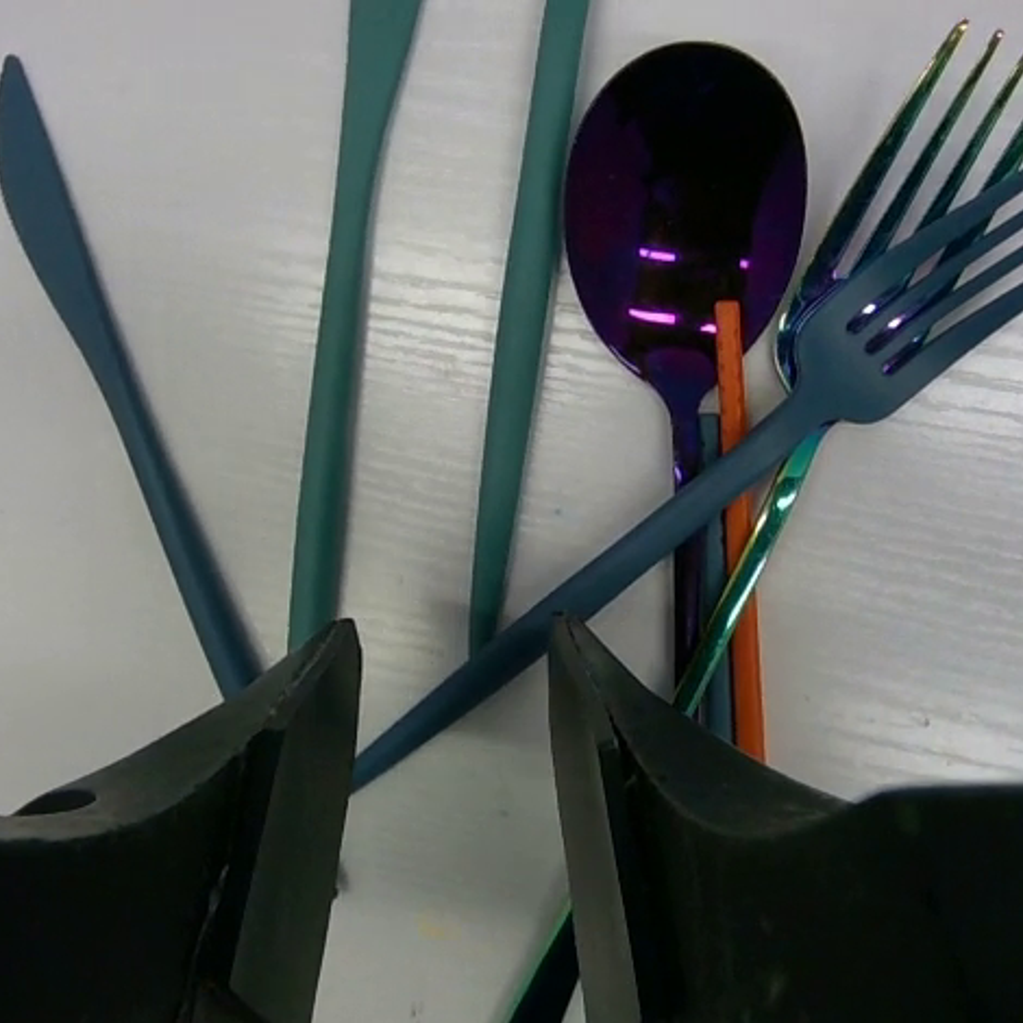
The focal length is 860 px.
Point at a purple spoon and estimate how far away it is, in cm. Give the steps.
Location: (686, 207)
Edges: (673, 479), (692, 42)
Size in pixels = √((692 - 673)² + (479 - 42)²) = 437 px
Actual size ≈ 7.3 cm
Distance from the camera = focal length × actual size / size in pixels = 860 × 7.3 / 437 = 14.4 cm
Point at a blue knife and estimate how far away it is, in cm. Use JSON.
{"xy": [88, 327], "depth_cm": 18.0}
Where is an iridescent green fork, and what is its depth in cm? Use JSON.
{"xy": [937, 131], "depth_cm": 13.9}
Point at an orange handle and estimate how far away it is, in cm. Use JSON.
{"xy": [734, 523], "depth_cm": 15.6}
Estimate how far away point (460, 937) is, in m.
0.186
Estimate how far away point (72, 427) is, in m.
0.186
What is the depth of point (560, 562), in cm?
16.8
